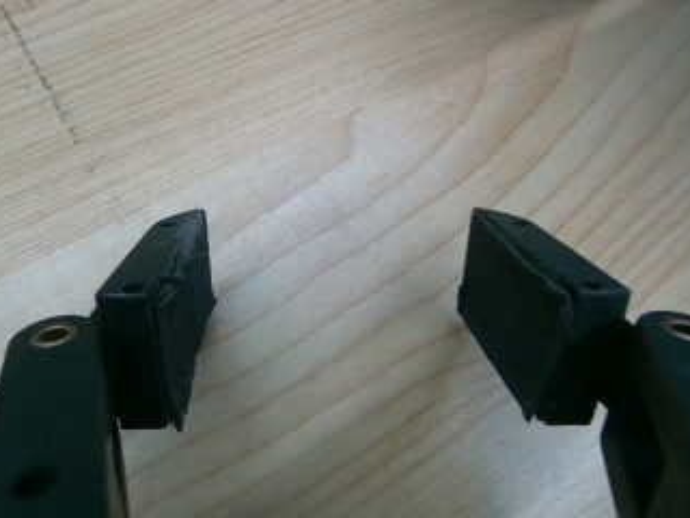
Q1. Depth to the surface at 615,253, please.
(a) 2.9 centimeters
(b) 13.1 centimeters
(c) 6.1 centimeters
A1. b

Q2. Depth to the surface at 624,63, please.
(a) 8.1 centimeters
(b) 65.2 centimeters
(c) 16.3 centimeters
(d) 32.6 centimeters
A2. c

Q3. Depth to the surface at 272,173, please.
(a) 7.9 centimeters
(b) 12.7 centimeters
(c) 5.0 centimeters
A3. b

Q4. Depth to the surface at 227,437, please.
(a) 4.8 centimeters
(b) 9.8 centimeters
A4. b

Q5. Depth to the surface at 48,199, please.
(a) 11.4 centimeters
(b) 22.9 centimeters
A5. a

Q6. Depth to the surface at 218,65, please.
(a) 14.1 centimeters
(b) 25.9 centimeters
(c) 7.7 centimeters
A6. a

